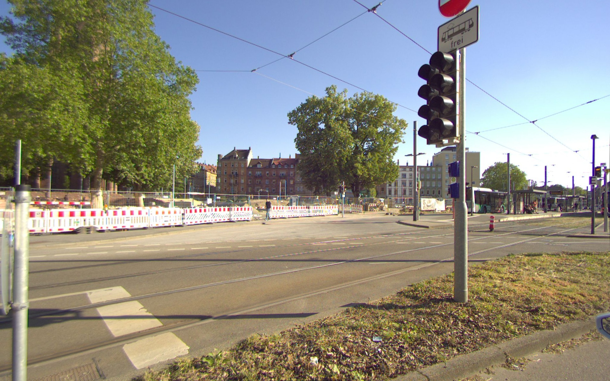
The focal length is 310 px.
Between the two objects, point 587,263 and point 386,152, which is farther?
point 386,152

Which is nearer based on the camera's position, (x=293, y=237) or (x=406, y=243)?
(x=406, y=243)

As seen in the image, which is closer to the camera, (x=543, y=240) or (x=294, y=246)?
(x=294, y=246)

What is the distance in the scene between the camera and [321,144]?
49.6 metres

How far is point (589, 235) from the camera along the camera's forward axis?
13.6 meters

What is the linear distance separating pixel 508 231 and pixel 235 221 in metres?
15.7

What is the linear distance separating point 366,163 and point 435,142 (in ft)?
153

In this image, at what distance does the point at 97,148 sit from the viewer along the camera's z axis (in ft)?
95.5

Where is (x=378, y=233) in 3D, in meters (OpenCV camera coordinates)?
(3.15, 1.72, 13.86)

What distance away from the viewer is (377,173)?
54.3m

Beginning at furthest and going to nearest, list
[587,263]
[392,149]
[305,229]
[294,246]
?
[392,149]
[305,229]
[294,246]
[587,263]

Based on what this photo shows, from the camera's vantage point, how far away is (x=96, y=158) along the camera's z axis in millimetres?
29001

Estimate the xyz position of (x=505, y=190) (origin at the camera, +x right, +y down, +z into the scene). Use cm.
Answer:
(2364, -20, 3734)

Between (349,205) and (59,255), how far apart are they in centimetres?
3548

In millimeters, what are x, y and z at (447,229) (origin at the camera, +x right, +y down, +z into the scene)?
(7086, 1787, 15863)

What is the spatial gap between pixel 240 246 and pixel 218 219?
13.6 metres

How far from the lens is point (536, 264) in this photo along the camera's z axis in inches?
259

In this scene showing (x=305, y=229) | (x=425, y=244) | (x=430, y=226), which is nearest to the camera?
(x=425, y=244)

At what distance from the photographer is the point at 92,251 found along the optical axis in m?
8.48

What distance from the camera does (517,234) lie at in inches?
548

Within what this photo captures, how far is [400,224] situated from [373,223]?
1697 mm

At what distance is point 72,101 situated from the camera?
76.4 ft

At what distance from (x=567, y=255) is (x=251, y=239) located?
912 cm
